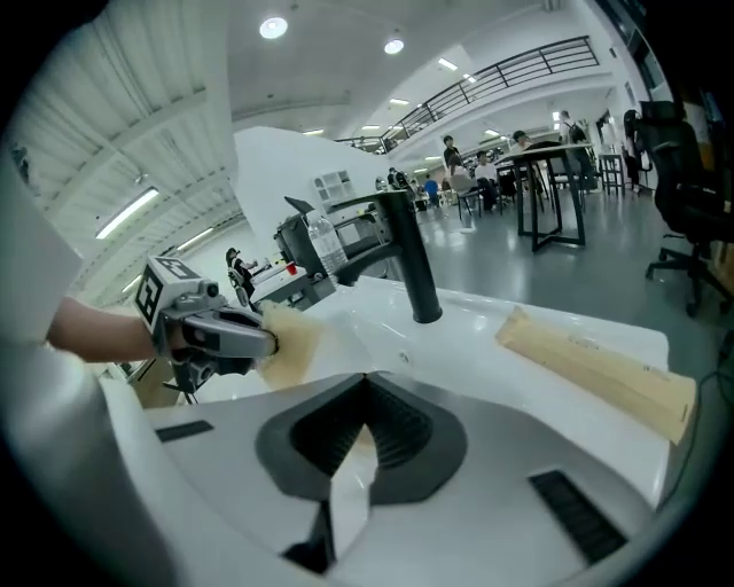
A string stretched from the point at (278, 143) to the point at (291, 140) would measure 37.2 cm.
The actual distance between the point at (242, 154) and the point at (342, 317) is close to 387.8 cm.
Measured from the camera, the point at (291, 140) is 290.4 cm away.
